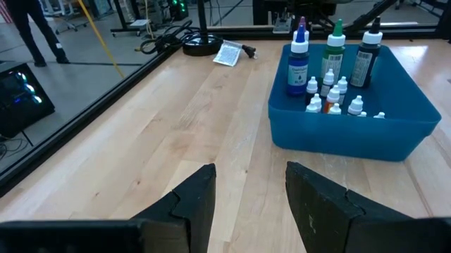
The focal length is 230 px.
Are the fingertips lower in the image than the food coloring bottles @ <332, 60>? yes
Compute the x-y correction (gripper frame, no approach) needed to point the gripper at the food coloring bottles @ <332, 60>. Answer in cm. right by 17.3 centimetres; up by 3.3 centimetres
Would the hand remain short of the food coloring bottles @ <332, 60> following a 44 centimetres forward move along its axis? no
